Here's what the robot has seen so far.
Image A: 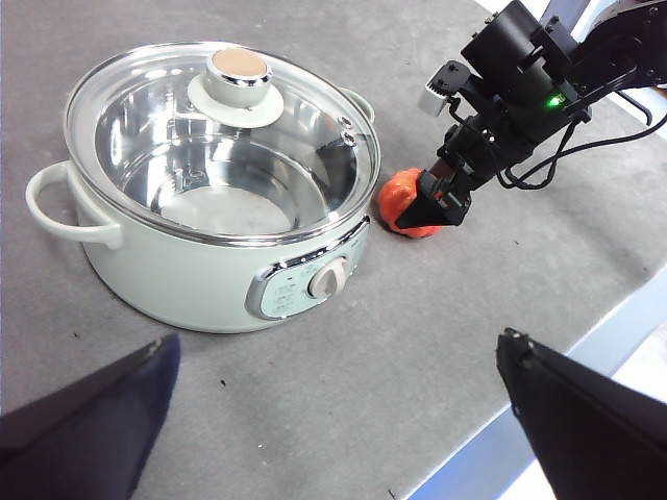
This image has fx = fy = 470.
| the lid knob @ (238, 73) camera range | 331mm |
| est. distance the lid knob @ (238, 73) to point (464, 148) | 235mm |
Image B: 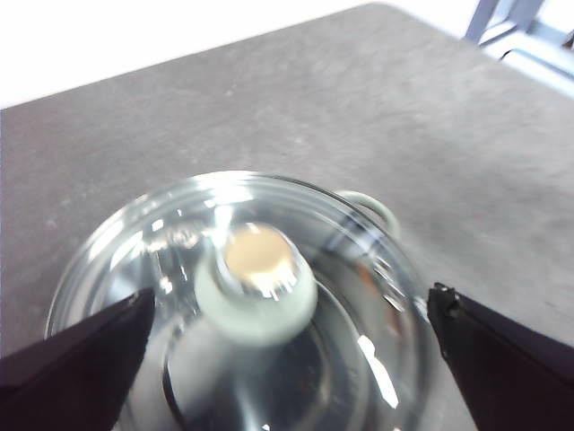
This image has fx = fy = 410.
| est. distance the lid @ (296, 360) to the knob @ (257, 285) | 163mm |
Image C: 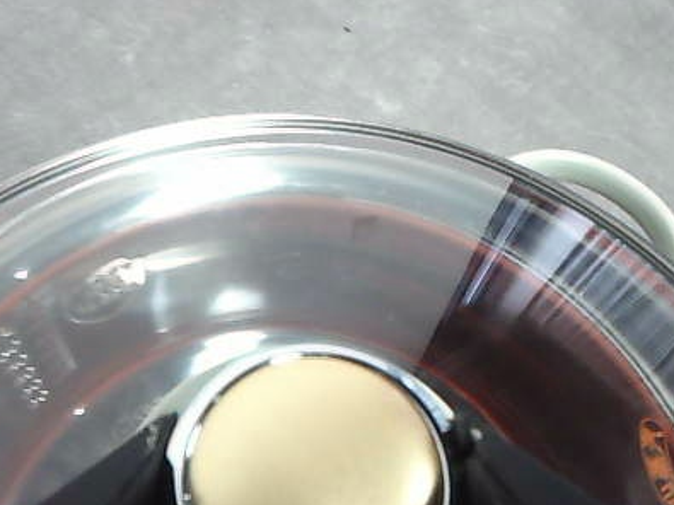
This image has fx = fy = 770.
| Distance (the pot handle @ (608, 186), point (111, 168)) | 159mm |
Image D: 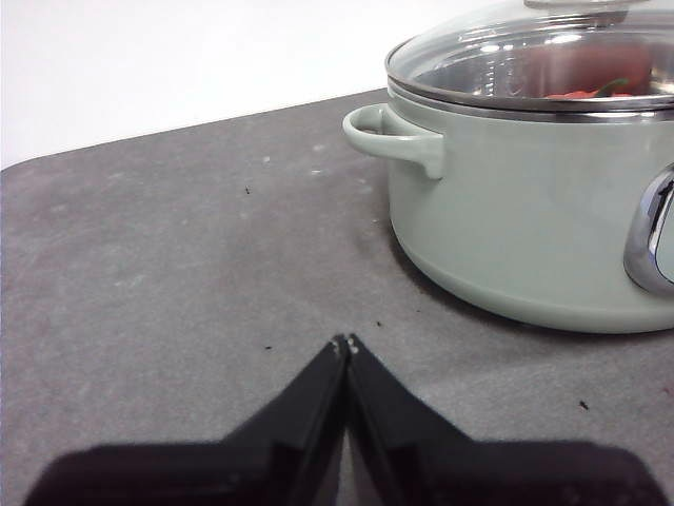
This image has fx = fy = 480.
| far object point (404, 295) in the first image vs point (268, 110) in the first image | Point (404, 295) in the first image |
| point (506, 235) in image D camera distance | 244mm |
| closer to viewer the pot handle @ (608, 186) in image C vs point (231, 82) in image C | The pot handle @ (608, 186) in image C |
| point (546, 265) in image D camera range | 241mm |
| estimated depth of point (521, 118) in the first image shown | 416mm |
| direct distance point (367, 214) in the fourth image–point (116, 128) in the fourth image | 480mm |
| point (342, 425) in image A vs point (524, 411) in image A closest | Point (524, 411) in image A |
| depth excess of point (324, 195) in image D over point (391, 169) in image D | 172mm |
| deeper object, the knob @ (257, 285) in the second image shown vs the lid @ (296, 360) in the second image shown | The lid |
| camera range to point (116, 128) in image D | 715mm |
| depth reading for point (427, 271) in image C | 204mm |
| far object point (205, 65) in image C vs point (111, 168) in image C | Point (205, 65) in image C |
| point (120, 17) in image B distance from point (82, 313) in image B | 508mm |
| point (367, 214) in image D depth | 435mm |
